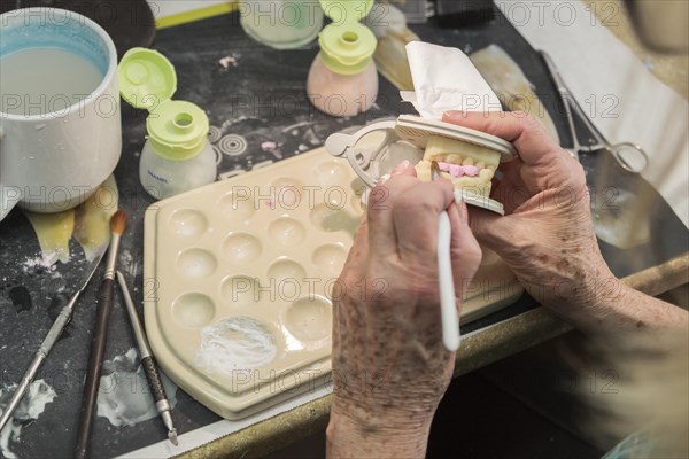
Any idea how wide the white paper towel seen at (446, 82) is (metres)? 0.052
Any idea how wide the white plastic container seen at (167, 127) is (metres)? 0.044
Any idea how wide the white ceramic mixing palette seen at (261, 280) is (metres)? 0.162
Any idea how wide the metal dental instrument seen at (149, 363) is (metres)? 0.009
